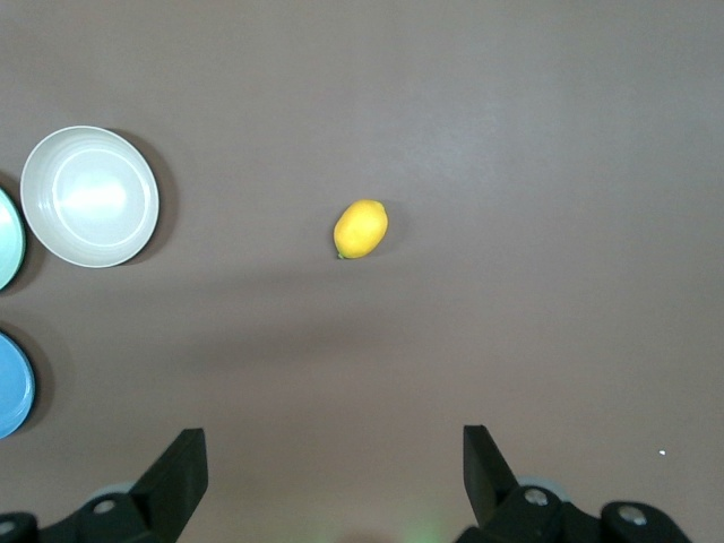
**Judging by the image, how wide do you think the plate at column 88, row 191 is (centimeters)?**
about 19.4 centimeters

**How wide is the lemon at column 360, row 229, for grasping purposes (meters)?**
about 0.085 meters

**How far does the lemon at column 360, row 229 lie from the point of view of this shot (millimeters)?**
about 576 millimeters

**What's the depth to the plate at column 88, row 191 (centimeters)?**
about 63.3 centimeters

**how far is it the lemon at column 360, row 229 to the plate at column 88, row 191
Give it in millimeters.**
about 405 millimeters

